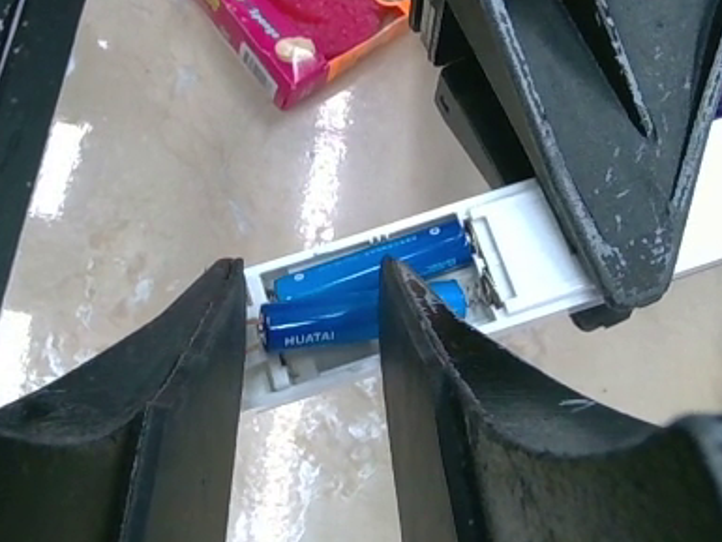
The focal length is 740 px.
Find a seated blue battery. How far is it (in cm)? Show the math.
Pixel: (436, 250)
Edge pixels: (278, 300), (468, 240)
Apparent size = sqrt((468 - 278)**2 + (300 - 240)**2) = 199 px
Physical size ~ 4.2 cm
Depth = focal length * physical size / apparent size = 740 * 4.2 / 199 = 15.6 cm
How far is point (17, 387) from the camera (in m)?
0.391
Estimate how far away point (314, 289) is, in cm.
15.7
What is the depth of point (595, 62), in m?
0.159
